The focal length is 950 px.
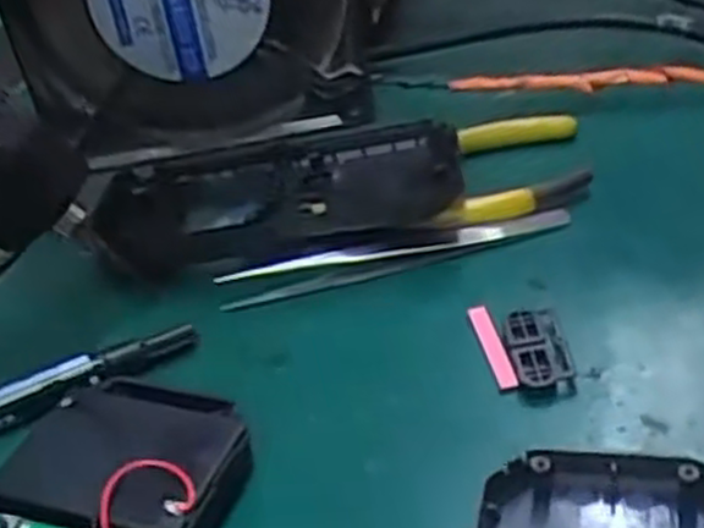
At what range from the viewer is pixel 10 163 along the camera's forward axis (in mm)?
240

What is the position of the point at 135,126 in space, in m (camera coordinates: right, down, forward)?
(-0.081, -0.051, 0.355)

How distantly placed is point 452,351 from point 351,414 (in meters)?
0.034

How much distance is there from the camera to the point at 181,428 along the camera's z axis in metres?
0.224

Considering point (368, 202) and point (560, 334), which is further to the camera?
point (368, 202)

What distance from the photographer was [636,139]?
326mm

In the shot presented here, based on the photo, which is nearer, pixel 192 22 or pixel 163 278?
pixel 163 278

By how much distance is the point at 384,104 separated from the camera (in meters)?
0.355

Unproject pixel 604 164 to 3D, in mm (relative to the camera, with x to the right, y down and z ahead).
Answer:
(86, -34, 320)

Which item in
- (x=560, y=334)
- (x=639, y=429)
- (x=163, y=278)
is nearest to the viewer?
(x=639, y=429)

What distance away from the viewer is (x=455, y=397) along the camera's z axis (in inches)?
9.35

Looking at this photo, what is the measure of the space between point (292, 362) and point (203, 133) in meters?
0.135

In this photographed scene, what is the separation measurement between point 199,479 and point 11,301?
121 mm

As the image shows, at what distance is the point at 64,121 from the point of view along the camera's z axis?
346 millimetres

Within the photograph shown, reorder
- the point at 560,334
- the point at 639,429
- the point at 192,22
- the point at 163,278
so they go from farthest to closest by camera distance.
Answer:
the point at 192,22, the point at 163,278, the point at 560,334, the point at 639,429

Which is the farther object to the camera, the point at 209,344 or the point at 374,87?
the point at 374,87

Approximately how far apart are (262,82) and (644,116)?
0.138 m

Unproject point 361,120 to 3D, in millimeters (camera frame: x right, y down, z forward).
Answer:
(3, -54, 355)

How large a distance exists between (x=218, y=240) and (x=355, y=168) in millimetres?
58

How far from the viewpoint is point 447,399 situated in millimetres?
238

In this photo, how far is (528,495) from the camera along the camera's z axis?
8.14 inches

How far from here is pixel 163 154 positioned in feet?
1.182

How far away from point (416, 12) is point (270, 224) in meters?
0.176
